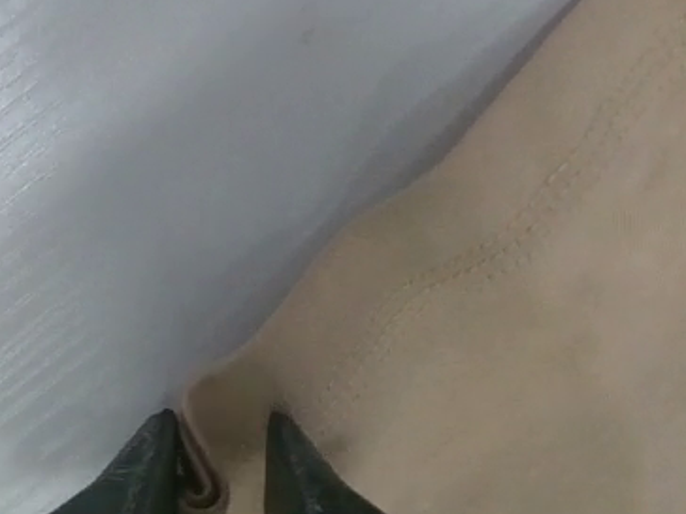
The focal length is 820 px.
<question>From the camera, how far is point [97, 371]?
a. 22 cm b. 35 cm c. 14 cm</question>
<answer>c. 14 cm</answer>
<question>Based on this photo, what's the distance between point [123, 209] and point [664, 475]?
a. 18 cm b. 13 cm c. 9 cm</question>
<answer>b. 13 cm</answer>
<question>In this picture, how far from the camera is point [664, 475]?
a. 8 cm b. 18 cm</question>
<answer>b. 18 cm</answer>
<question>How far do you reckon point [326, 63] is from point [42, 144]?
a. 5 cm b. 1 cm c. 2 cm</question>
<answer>a. 5 cm</answer>
